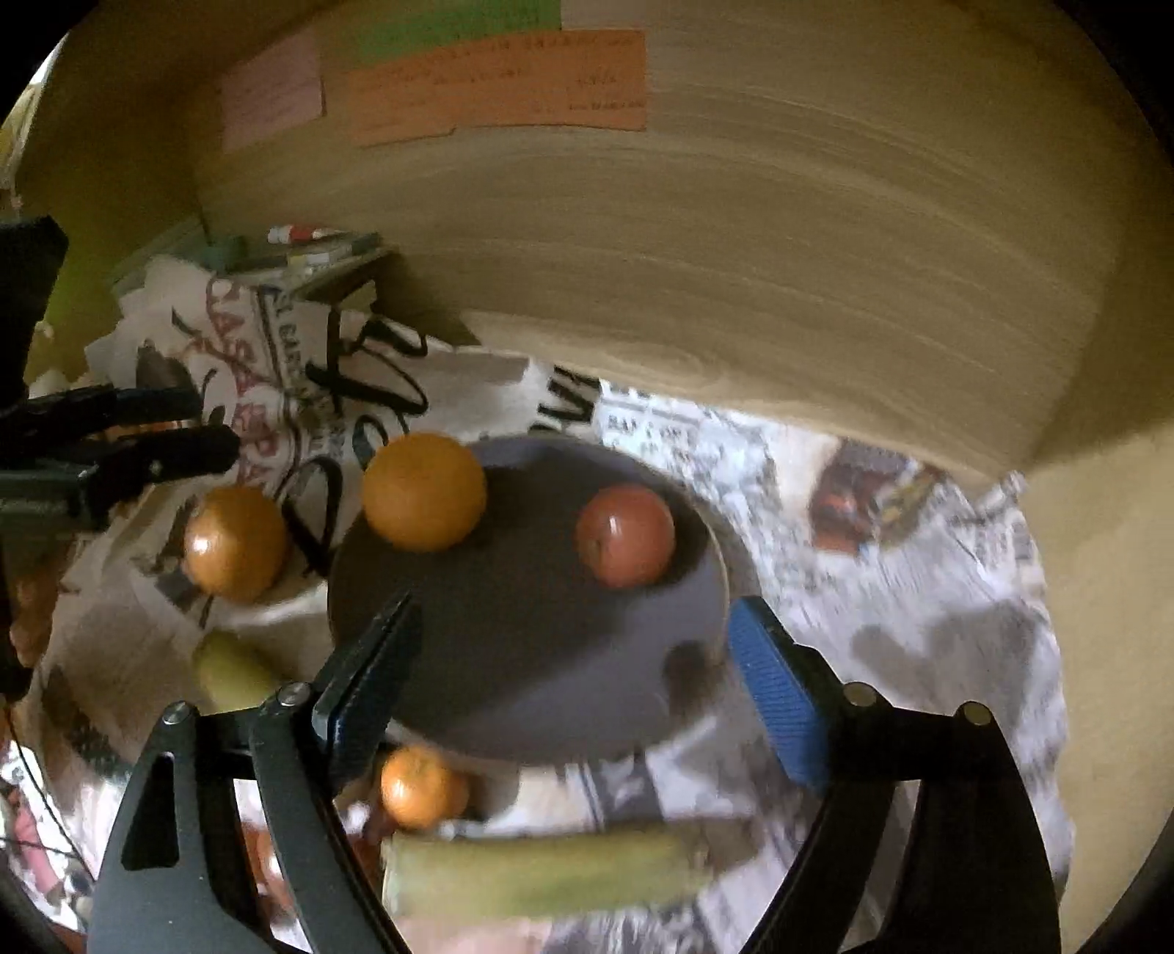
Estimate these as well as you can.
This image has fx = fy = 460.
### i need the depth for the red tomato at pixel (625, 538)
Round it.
8 inches

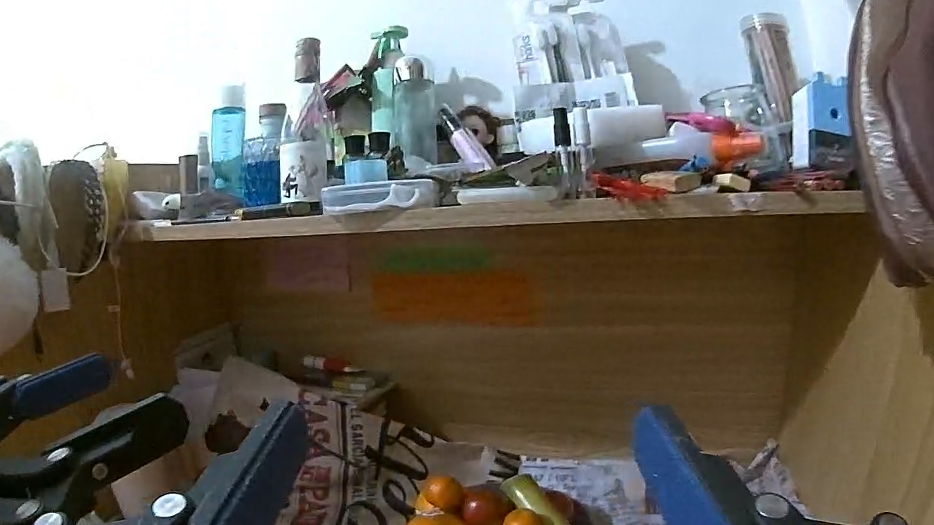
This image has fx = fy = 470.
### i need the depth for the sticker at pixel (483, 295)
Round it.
22 inches

